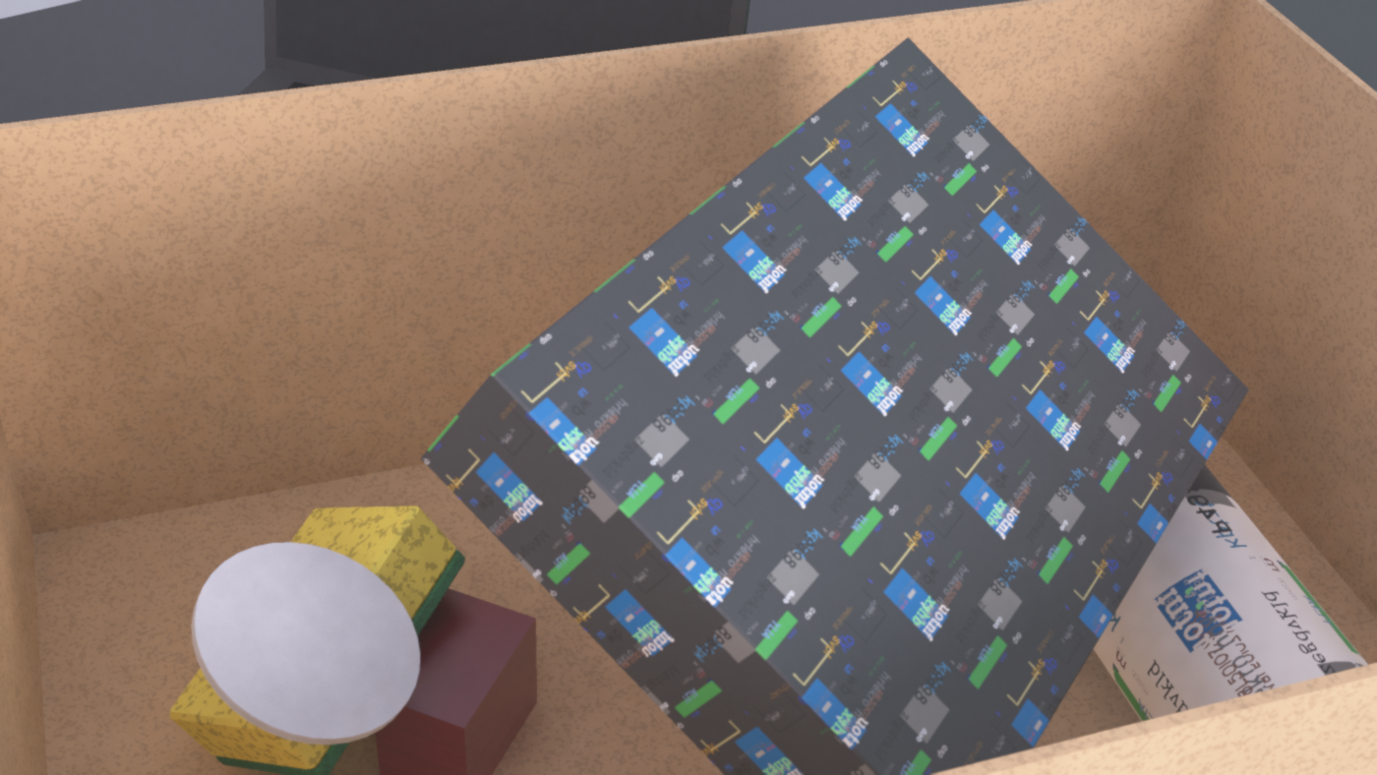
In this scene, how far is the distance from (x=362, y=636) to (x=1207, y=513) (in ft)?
1.164

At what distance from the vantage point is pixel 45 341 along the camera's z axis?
749 mm

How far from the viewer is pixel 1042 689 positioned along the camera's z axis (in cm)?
57.2

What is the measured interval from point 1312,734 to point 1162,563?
0.217 m

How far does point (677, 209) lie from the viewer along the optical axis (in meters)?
0.813

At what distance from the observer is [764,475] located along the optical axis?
55.7 cm

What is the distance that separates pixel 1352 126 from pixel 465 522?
44.6 centimetres

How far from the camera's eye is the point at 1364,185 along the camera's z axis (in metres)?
0.767

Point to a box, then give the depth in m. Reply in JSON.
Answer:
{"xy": [852, 445], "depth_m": 0.585}

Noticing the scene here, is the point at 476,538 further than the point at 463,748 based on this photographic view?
Yes

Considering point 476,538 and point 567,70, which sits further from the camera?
point 476,538

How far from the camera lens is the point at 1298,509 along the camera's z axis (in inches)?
33.65

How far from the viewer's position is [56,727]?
2.386ft

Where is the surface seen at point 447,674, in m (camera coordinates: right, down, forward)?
(-0.097, 0.115, 0.690)

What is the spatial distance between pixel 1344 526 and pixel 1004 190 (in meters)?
0.263

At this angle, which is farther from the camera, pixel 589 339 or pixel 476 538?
pixel 476 538

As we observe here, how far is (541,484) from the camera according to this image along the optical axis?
0.536 meters

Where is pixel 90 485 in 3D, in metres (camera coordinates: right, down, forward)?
(-0.278, 0.046, 0.805)
